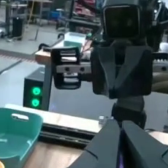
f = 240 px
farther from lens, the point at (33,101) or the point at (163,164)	point at (33,101)
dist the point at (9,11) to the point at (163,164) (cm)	569
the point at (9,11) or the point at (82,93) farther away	point at (9,11)
